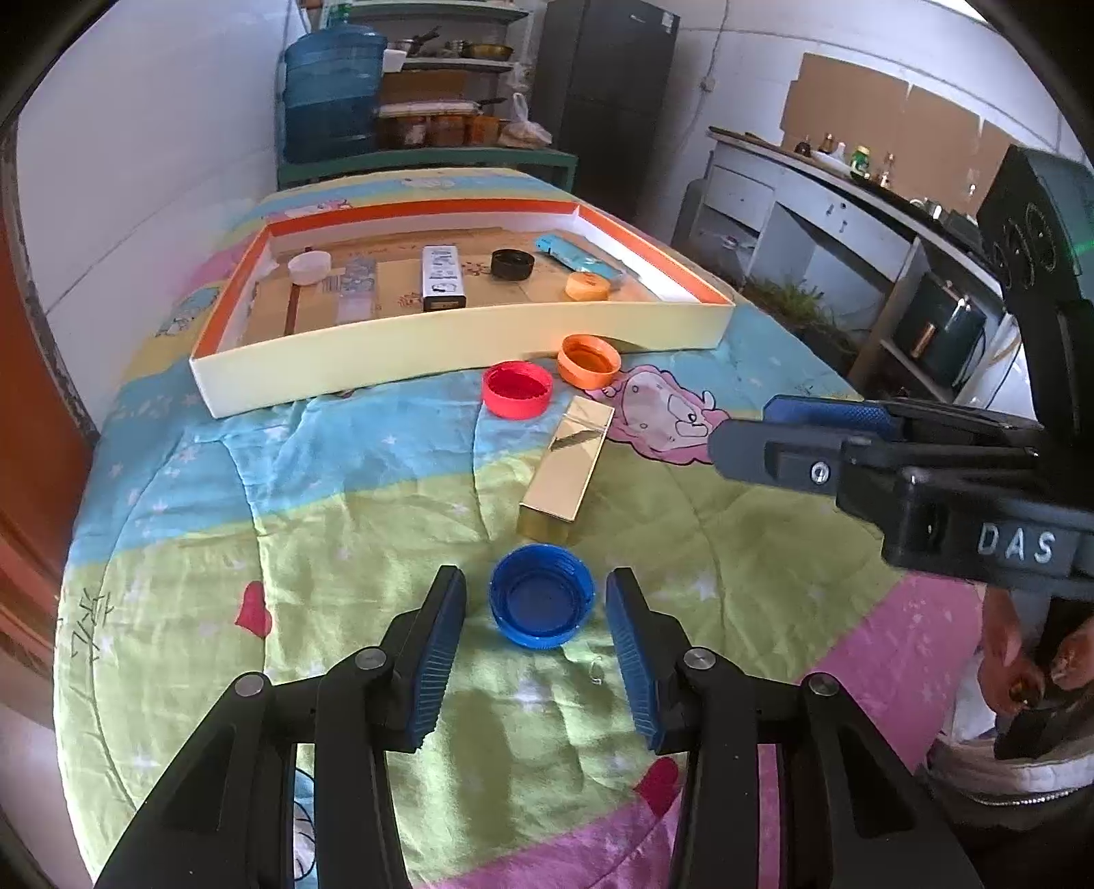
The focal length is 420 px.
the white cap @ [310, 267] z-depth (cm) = 23
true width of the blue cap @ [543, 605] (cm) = 3
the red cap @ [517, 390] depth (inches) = 7
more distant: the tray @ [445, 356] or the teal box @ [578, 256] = teal box
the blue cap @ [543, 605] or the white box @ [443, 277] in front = blue cap
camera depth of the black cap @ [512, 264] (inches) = 11
